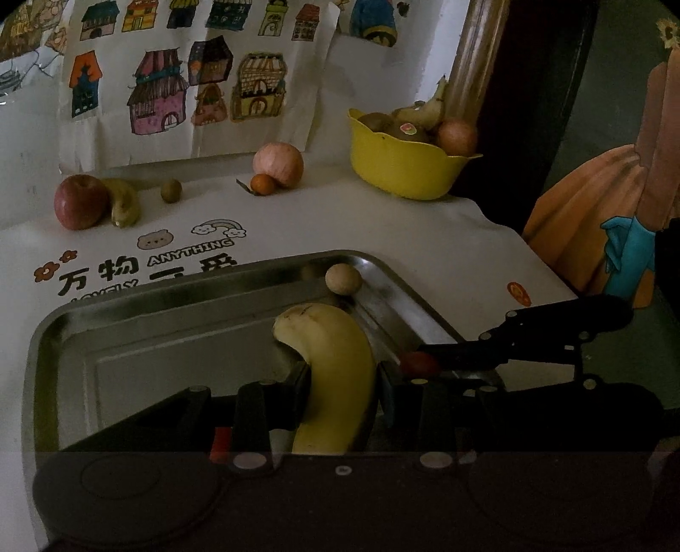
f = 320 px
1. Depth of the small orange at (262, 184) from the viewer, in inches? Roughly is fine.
15 inches
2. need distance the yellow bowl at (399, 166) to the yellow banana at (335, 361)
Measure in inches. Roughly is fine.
13 inches
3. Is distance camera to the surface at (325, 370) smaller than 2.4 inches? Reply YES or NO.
NO
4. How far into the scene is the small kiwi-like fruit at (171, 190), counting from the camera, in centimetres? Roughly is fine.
33 centimetres
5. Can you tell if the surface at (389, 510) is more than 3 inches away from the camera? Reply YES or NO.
NO
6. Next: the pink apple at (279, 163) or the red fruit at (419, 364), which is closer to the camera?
The red fruit
